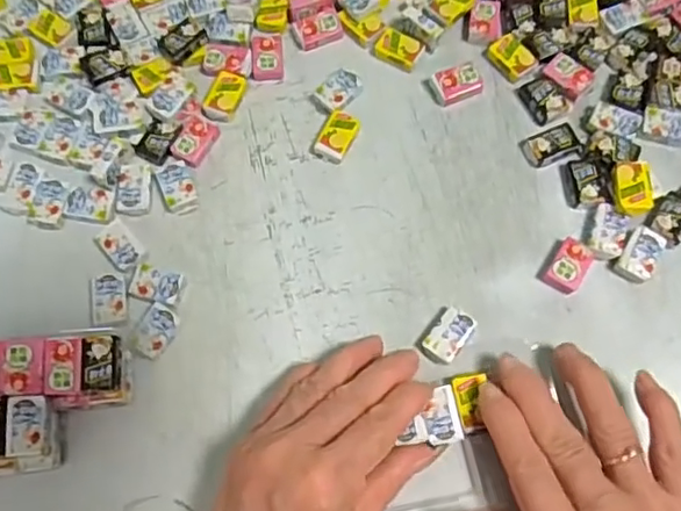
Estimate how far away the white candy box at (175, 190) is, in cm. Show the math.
Opposite edges: (168, 162), (187, 211)
Real span ≈ 2.8 cm
Span in the image = sqrt((187 - 168)^2 + (211 - 162)^2) = 53 px
Focal length ≈ 670 px
Distance from the camera = focal length * real span / span in the image = 670 * 2.8 / 53 = 35.4 cm
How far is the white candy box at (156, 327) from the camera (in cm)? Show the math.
Opposite edges: (171, 308), (138, 353)
Real span ≈ 2.8 cm
Span in the image = sqrt((171 - 138)^2 + (353 - 308)^2) = 56 px
Distance from the camera = focal length * real span / span in the image = 670 * 2.8 / 56 = 33.5 cm
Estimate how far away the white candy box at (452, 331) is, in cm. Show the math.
Opposite edges: (465, 312), (432, 356)
Real span ≈ 2.7 cm
Span in the image = sqrt((465 - 432)^2 + (356 - 312)^2) = 55 px
Distance from the camera = focal length * real span / span in the image = 670 * 2.7 / 55 = 32.9 cm
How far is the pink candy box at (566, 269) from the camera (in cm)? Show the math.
Opposite edges: (582, 243), (554, 289)
Real span ≈ 2.7 cm
Span in the image = sqrt((582 - 554)^2 + (289 - 243)^2) = 54 px
Distance from the camera = focal length * real span / span in the image = 670 * 2.7 / 54 = 33.5 cm
